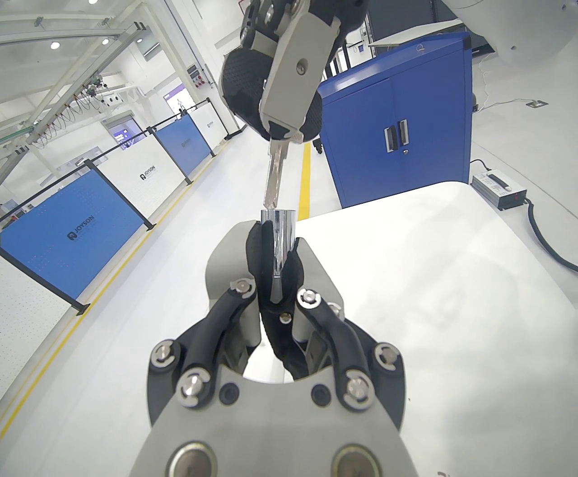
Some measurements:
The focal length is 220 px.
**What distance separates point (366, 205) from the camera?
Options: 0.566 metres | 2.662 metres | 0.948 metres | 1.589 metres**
0.566 metres

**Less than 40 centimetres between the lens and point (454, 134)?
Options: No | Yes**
No

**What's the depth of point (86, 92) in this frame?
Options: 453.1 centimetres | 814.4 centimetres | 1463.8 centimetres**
453.1 centimetres

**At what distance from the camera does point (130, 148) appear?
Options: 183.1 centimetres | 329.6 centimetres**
329.6 centimetres

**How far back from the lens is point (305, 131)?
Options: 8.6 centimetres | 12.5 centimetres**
12.5 centimetres

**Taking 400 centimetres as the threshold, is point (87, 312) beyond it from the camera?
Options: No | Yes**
No

